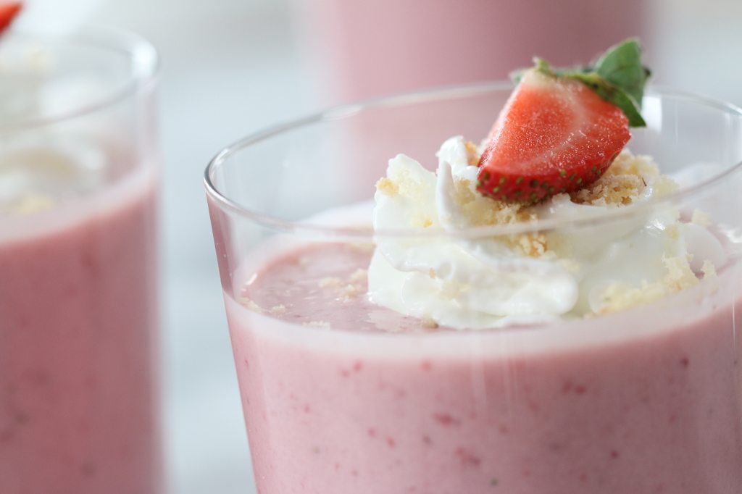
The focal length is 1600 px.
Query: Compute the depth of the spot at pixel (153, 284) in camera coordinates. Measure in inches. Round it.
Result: Approx. 12 in
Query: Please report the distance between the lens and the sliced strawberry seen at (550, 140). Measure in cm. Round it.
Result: Approx. 21 cm
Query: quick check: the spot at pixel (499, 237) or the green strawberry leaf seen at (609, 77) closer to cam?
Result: The spot at pixel (499, 237)
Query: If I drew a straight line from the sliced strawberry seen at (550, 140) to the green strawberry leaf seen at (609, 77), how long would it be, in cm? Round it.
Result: Approx. 3 cm
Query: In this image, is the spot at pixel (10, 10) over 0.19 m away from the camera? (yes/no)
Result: Yes
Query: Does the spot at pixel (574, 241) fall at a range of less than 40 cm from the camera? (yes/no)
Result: Yes
